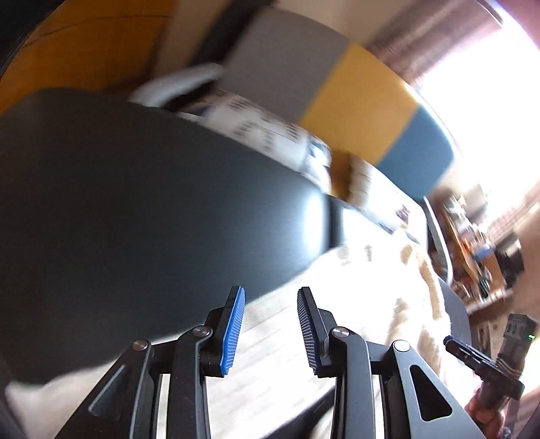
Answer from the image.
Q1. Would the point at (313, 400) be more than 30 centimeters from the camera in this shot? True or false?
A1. False

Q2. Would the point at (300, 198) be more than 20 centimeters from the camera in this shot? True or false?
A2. True

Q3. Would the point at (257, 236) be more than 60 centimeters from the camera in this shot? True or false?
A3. False

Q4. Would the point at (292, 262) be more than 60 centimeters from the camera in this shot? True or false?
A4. False

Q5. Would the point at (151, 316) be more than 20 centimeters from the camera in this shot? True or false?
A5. False

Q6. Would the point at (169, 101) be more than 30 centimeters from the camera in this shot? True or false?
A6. True

